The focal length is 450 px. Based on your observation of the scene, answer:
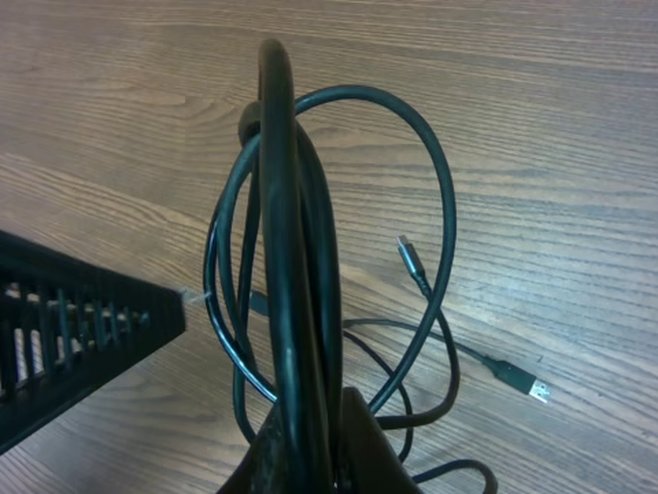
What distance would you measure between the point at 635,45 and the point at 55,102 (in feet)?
2.060

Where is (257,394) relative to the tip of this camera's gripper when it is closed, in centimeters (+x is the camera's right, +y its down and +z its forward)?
(-6.3, 9.3, 29.2)

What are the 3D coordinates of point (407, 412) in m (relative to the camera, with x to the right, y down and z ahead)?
(0.061, 0.127, 0.342)

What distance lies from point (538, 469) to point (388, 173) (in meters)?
0.254

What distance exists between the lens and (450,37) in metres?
0.400

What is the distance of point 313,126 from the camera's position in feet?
1.403

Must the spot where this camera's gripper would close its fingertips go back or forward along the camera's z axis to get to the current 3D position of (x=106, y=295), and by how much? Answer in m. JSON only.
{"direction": "forward", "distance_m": 0.042}

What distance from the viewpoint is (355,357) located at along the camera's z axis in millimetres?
366

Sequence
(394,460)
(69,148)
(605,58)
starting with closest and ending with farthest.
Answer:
1. (394,460)
2. (605,58)
3. (69,148)

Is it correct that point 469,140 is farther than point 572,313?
Yes

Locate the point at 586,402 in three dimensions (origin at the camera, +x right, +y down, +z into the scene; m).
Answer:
(0.179, 0.108, 0.306)

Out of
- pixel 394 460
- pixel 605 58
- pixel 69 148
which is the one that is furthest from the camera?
pixel 69 148

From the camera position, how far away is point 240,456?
37.9 centimetres

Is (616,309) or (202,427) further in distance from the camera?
(202,427)

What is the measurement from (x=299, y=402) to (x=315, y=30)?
1.503 feet

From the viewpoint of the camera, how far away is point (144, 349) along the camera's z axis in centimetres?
14.4

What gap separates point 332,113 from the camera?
0.424 metres

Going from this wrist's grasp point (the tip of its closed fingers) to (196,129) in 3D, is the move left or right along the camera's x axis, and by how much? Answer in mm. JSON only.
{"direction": "left", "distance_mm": 142}

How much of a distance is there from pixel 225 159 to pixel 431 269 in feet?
0.772

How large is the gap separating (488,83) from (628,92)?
10.6cm

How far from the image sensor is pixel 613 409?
0.983ft

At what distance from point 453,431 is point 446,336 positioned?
0.069m

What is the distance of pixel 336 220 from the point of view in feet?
1.305

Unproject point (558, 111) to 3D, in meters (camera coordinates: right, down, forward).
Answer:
(0.186, -0.109, 0.355)

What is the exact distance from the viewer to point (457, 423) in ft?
1.083

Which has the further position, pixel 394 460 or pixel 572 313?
pixel 572 313

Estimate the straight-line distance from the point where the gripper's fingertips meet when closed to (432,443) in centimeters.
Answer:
27.4
